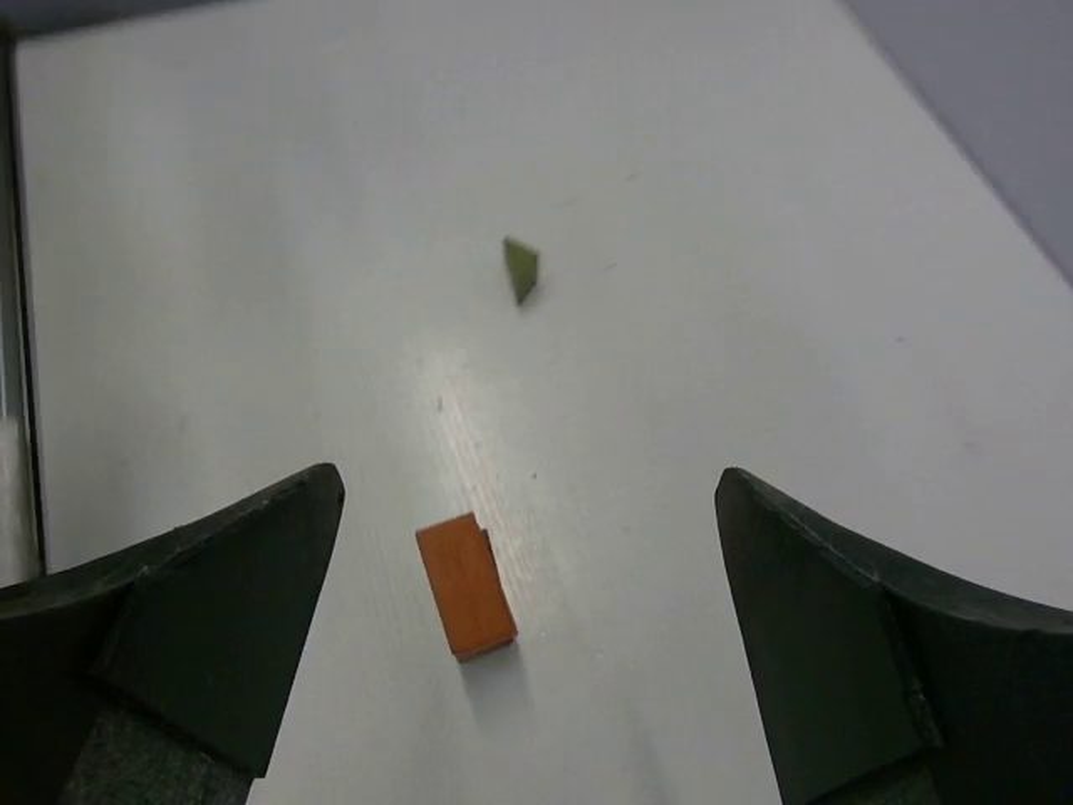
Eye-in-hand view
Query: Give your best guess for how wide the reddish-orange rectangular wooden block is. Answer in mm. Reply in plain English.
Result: Around 30 mm, I'd say.
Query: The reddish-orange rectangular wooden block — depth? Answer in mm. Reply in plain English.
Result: It's about 312 mm away.
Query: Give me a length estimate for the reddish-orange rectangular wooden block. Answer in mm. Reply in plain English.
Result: Maybe 61 mm.
